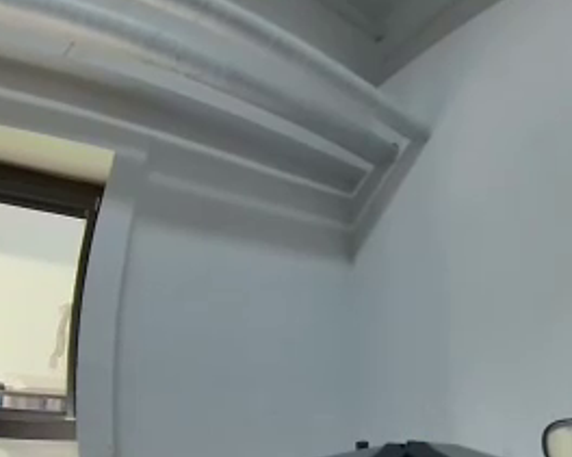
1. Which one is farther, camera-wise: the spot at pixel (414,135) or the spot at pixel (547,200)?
the spot at pixel (414,135)
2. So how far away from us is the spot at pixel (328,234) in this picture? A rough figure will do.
1.5 meters
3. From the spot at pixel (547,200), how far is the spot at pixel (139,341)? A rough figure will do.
1.3 meters
